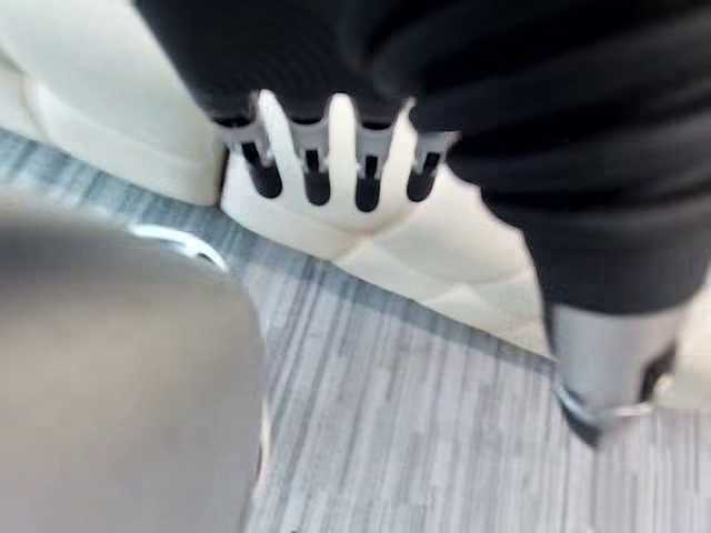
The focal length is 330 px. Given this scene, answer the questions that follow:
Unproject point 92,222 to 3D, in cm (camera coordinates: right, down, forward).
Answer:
(-10.9, -2.2, 13.4)

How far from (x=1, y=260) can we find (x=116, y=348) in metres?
0.040

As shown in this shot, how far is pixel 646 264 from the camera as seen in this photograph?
98 millimetres

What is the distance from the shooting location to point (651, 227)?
8.6 centimetres

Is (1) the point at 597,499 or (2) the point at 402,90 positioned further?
(1) the point at 597,499

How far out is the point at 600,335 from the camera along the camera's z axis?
12.7 cm

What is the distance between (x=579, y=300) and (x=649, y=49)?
0.254ft

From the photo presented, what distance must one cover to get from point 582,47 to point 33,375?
15.4 centimetres

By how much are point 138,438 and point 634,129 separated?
0.157 meters

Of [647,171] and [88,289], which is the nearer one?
[647,171]

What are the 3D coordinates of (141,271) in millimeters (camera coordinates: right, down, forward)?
(-86, -2, 130)

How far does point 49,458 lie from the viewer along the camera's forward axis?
0.278 feet

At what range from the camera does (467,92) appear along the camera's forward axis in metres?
0.075

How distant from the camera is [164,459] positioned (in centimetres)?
11.5

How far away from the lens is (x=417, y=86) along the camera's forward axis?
63 mm

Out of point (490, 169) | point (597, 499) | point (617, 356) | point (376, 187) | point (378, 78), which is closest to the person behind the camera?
point (378, 78)

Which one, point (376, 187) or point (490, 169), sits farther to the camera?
point (376, 187)

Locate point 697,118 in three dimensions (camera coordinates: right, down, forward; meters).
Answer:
(0.068, -0.032, 0.067)

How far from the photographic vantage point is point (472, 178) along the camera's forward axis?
0.099 meters

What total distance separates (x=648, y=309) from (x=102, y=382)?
0.574 feet

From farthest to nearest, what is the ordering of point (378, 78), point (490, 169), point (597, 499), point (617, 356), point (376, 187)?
point (597, 499)
point (376, 187)
point (617, 356)
point (490, 169)
point (378, 78)

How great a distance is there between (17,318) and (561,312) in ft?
0.580

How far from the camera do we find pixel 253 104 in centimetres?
8.9
